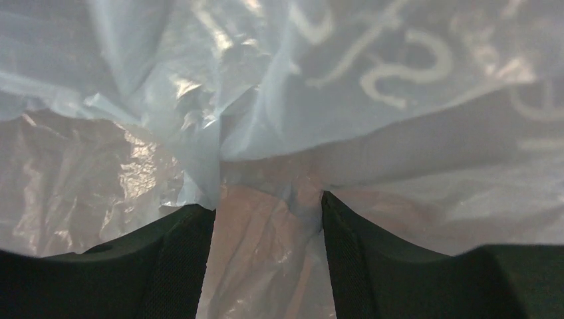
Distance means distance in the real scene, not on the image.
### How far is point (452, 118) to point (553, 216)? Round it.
It comes to 0.06 m.

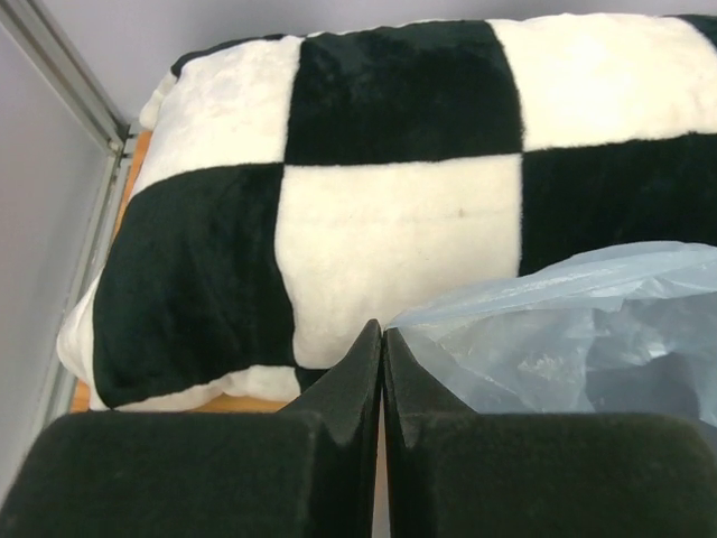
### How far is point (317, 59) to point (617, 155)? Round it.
It comes to 0.22 m.

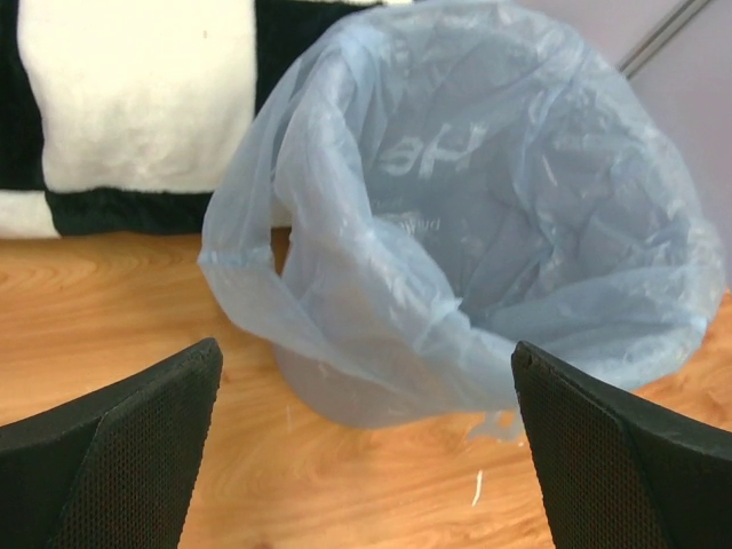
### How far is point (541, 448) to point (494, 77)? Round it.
It comes to 0.29 m.

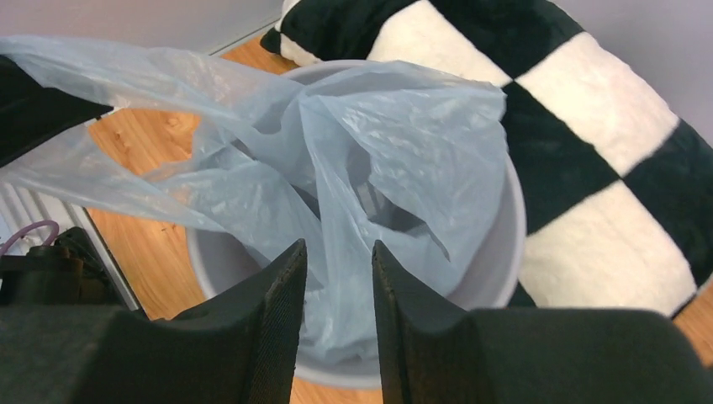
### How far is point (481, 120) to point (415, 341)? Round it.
It comes to 0.20 m.

